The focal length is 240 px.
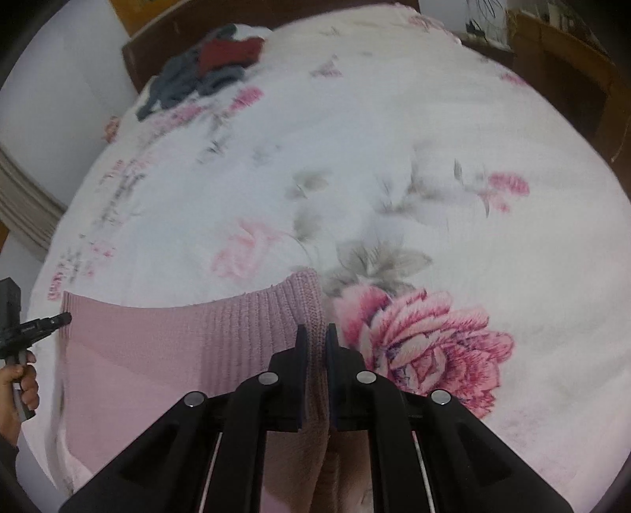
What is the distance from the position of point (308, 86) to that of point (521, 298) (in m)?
0.457

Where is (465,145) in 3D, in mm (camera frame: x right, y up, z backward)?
(160, 131, -198)

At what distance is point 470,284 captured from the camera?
0.140m

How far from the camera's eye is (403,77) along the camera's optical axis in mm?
300

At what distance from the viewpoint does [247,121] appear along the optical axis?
14.03 inches

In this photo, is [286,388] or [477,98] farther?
[477,98]

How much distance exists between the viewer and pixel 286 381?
0.079 meters

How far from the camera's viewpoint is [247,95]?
42.8 cm

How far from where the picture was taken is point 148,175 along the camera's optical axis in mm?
417

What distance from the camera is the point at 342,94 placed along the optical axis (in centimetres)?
30.8

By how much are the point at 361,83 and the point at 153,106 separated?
902mm

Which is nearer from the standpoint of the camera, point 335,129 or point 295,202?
point 295,202

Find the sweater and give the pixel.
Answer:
(196, 339)

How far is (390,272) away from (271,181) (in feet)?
0.540

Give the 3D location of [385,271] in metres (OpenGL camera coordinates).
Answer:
(0.048, -0.002, -0.164)

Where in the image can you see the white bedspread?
(394, 138)

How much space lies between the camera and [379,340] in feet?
0.471

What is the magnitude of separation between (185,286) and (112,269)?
234 mm

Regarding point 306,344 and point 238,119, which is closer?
point 306,344
